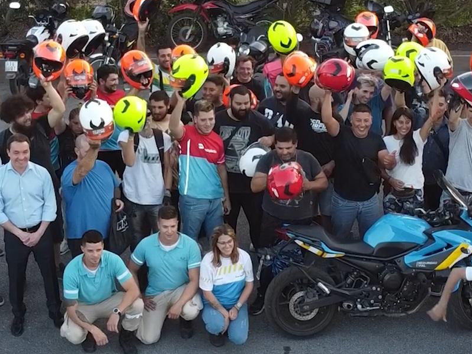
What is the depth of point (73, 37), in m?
6.914
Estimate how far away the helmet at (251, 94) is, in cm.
638.7
